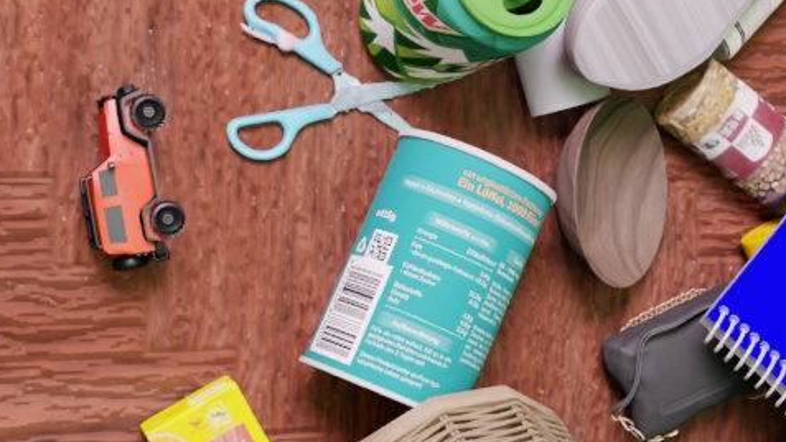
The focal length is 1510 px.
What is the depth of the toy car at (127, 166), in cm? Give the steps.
Endpoints: (116, 90), (148, 264)
Physical span ≈ 9.7 cm
Apparent span = sqrt((148 - 116)^2 + (264 - 90)^2) = 177 px
Distance = focal length * physical span / apparent span = 1510 * 9.7 / 177 = 82.8 cm
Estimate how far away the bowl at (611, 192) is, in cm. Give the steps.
Endpoints: (612, 95), (612, 288)
Physical span ≈ 11.9 cm
Apparent span = 288 - 95 = 193 px
Distance = focal length * physical span / apparent span = 1510 * 11.9 / 193 = 93.1 cm
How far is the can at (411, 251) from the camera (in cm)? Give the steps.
Endpoints: (485, 152), (378, 394)
Physical span ≈ 15.3 cm
Apparent span = sqrt((485 - 378)^2 + (394 - 152)^2) = 265 px
Distance = focal length * physical span / apparent span = 1510 * 15.3 / 265 = 87.2 cm
